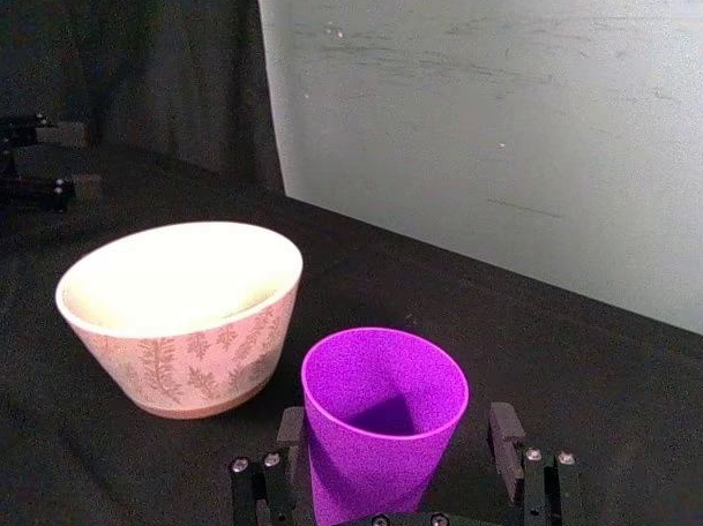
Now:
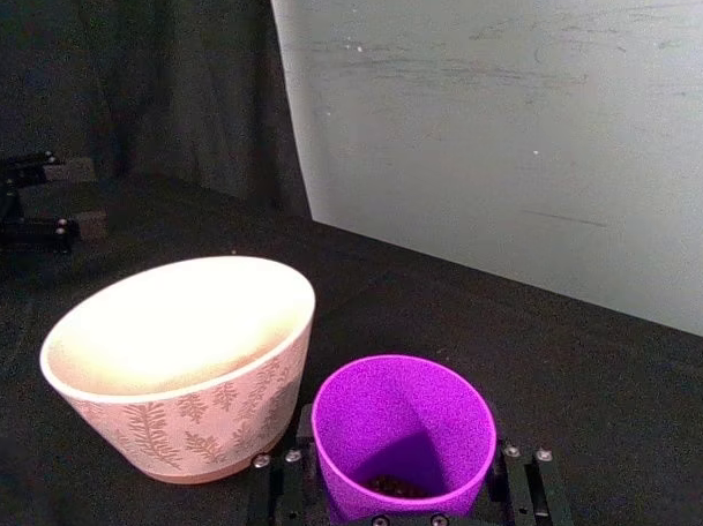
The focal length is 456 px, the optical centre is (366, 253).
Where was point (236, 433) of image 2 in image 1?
[231, 372]
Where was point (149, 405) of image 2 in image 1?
[161, 340]
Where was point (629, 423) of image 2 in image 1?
[566, 379]
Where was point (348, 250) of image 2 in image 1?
[325, 226]
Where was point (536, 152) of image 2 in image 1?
[502, 145]
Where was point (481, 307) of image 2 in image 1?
[446, 281]
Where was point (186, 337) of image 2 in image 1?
[178, 294]
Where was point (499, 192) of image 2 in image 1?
[467, 180]
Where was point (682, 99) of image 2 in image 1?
[634, 104]
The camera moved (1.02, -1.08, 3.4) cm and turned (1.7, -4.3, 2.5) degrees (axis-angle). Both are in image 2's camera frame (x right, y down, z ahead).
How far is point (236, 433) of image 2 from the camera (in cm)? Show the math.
Same point in image 1: (231, 372)
Lens distortion: small
Without the rotation = (231, 372) rotated by (-1.7, 4.3, -2.5) degrees = (272, 389)
Shift in y = 389 - 433 = -44 px
Pixels from centre = 389 - 253 = 136 px
Depth = (focal length * move down - pixels from centre * move ahead) / shift = (456 * (-1.08) - 136 * 3.4) / (-44) = (-492.48 - 462.4) / (-44) = -954.88 / (-44) = 21.7 cm
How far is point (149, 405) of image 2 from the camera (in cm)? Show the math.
Same point in image 1: (161, 340)
Lens distortion: small
Without the rotation = (161, 340) rotated by (-1.7, 4.3, -2.5) degrees = (204, 359)
Shift in x = 204 - 149 = 55 px
Pixels from centre = 204 - 366 = -162 px
Depth = (focal length * move right - pixels from centre * move ahead) / shift = (456 * 1.02 - (-162) * 3.4) / 55 = (465.12 - (-550.8)) / 55 = 1015.92 / 55 = 18.5 cm
